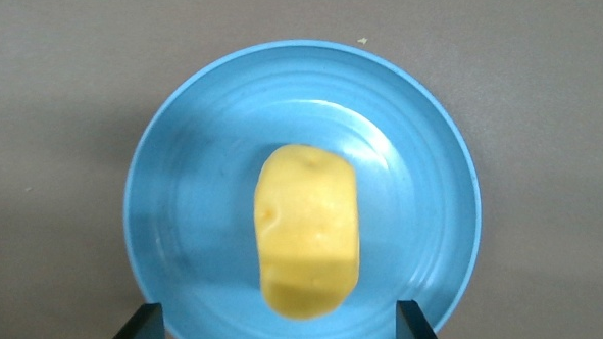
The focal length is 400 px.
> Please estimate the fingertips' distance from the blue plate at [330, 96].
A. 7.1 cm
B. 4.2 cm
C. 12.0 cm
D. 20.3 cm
C
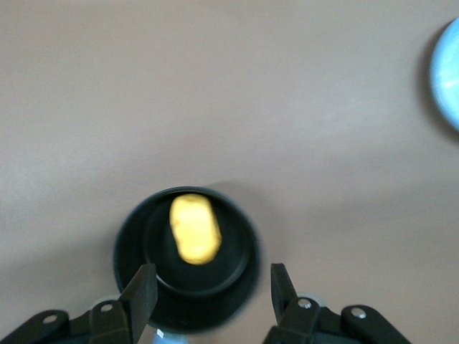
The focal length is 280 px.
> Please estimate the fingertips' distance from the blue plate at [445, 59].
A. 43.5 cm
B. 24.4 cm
A
